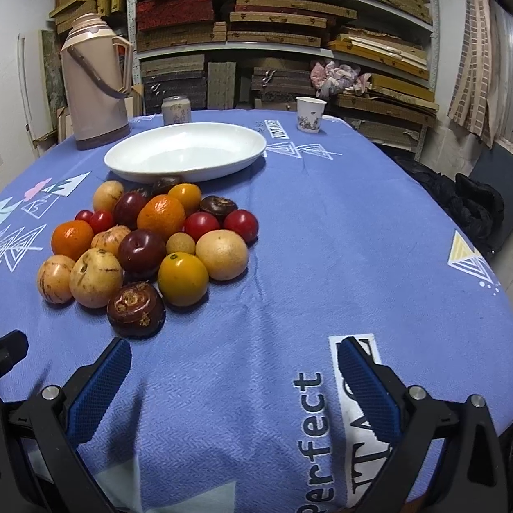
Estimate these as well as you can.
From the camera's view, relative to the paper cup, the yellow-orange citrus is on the left.
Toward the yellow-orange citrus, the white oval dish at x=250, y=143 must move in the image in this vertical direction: down.
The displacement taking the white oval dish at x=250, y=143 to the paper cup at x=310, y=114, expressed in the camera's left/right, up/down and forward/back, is 14.9 cm to the right, 14.5 cm up and 9.6 cm forward.
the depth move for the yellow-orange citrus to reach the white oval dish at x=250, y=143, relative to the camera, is farther
